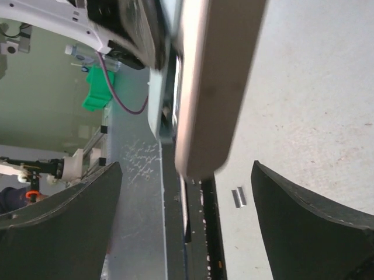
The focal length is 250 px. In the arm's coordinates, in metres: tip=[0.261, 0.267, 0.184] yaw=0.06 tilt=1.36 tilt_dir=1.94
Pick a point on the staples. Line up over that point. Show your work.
Staples: at (239, 196)
Going straight down, the gripper lands at: (330, 188)
Offset right in the picture ≈ -0.123 m
Offset up in the picture ≈ 0.000 m
Picture right, in the arm's axes = (cos(yaw), sin(yaw)) = (cos(0.06), sin(0.06)) = (0.998, 0.060)
Picture up, in the arm's axes = (-sin(yaw), cos(yaw)) = (-0.060, 0.998)
Move = offset right × picture right + offset up × picture up = -0.123 × (0.998, 0.060) + 0.000 × (-0.060, 0.998) = (-0.123, -0.007) m
Target = tip + move = (0.261, 0.267) + (-0.123, -0.007) = (0.138, 0.260) m
Length of the move = √((-0.123)² + (-0.007)²) = 0.123 m
Already lined up (within 0.02 m)? 0.123 ≥ 0.02, so no
